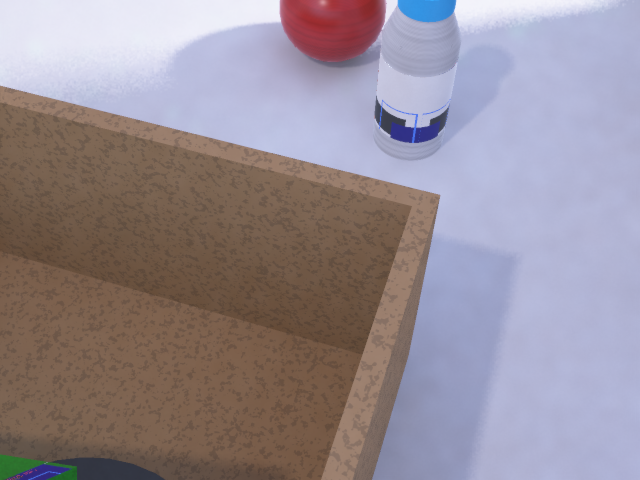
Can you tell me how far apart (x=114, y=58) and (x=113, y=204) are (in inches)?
7.94

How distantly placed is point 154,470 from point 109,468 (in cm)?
5.3

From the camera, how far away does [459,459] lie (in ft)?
1.284

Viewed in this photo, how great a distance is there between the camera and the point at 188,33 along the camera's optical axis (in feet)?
1.881

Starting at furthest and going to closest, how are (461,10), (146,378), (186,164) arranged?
(461,10) > (146,378) > (186,164)

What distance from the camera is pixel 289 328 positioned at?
0.422 m

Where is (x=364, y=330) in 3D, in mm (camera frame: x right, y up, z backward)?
(21, -42, -402)

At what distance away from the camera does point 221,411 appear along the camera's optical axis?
399 millimetres

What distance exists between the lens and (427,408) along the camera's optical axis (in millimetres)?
407

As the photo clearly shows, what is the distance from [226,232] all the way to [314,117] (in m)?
0.171

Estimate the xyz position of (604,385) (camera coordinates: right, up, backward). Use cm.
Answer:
(13.8, -7.1, -41.6)

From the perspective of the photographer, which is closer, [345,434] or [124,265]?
[345,434]

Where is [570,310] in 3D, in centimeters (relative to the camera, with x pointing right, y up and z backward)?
(12.9, -3.6, -44.3)

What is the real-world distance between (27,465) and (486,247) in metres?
0.290

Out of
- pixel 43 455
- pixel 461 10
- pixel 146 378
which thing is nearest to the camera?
pixel 43 455

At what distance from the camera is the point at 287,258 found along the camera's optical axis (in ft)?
1.236

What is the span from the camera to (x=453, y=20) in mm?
444

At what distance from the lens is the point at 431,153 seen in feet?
1.663

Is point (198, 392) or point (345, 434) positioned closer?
point (345, 434)

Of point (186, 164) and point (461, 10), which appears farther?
point (461, 10)

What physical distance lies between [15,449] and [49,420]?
0.019 m

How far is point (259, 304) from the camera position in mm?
413
